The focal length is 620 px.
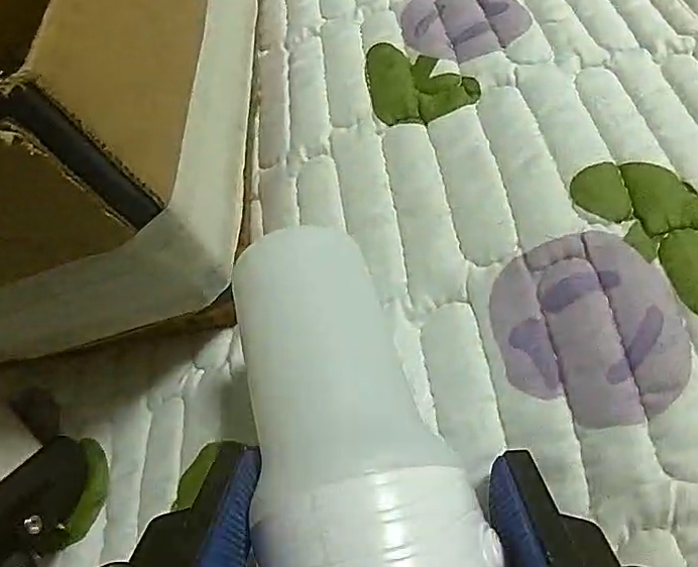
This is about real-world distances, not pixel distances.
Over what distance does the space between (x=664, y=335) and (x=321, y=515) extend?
0.081m

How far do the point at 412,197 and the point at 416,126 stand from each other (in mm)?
26

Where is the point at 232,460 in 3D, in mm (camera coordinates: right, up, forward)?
(-21, -32, 108)

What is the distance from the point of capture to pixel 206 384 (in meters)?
0.170

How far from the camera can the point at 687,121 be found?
0.483 ft

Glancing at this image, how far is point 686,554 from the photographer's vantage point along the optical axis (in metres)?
0.098

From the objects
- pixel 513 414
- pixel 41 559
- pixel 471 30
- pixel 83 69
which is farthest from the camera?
pixel 471 30

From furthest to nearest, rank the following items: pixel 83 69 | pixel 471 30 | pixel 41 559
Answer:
pixel 471 30 → pixel 41 559 → pixel 83 69

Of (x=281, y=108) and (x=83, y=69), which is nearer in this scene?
(x=83, y=69)

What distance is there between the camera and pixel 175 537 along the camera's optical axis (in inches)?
3.36

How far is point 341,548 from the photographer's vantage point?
90mm

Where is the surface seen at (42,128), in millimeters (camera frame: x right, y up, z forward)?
(-54, 27, 98)

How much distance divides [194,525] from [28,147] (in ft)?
0.229

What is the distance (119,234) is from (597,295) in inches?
4.18

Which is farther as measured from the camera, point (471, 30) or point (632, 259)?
point (471, 30)

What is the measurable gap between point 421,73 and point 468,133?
1.32 inches

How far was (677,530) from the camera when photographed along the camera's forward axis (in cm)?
10.1

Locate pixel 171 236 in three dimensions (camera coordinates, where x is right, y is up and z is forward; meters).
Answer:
(-0.041, 0.011, 0.141)

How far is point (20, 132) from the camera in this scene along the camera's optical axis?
0.095 meters

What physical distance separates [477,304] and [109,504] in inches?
4.58

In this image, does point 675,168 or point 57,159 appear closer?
point 57,159

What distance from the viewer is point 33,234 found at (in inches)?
4.77

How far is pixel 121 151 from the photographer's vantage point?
11.6 centimetres
